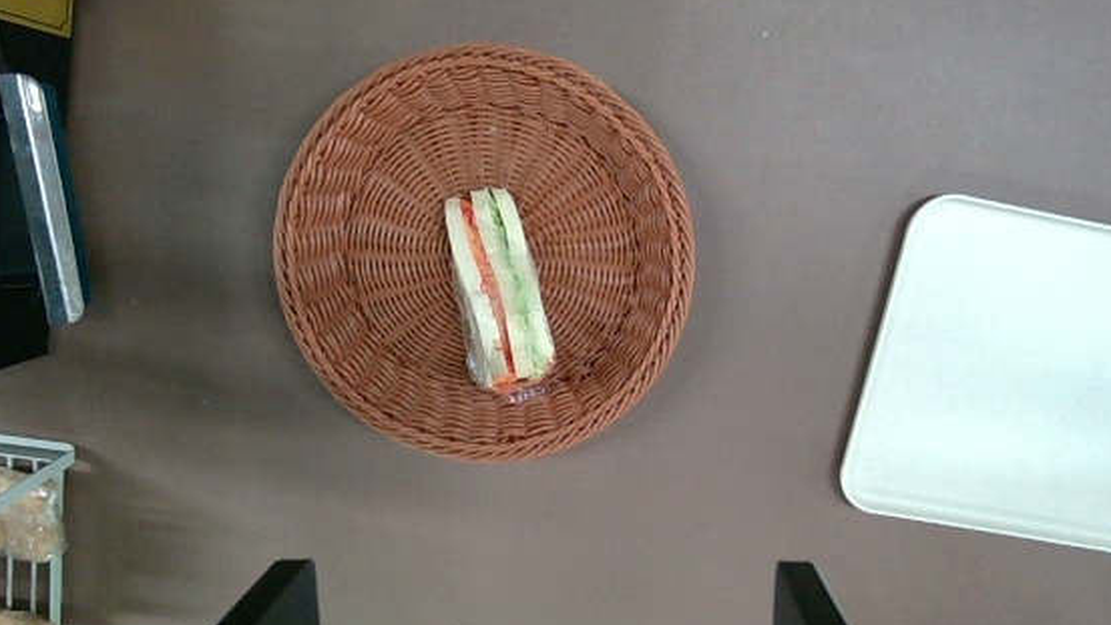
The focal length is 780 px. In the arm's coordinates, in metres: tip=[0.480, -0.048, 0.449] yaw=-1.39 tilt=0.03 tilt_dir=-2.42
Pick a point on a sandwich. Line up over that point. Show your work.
Sandwich: at (499, 290)
Where the gripper would land: (581, 283)
Gap right in the image ≈ -0.053 m
Gap up in the image ≈ 0.007 m
Image right, in the arm's axes = (cos(yaw), sin(yaw)) = (cos(-1.39), sin(-1.39)) = (0.180, -0.984)
Image up, in the arm's axes = (-sin(yaw), cos(yaw)) = (0.984, 0.180)
Move = gap right × image right + gap up × image up = -0.053 × (0.180, -0.984) + 0.007 × (0.984, 0.180) = (-0.003, 0.053) m
Goal = tip + move = (0.480, -0.048) + (-0.003, 0.053) = (0.477, 0.005) m
Length of the move = √((-0.003)² + 0.053²) = 0.053 m
Lined up to begin with (within 0.02 m)? 0.053 ≥ 0.02, so no
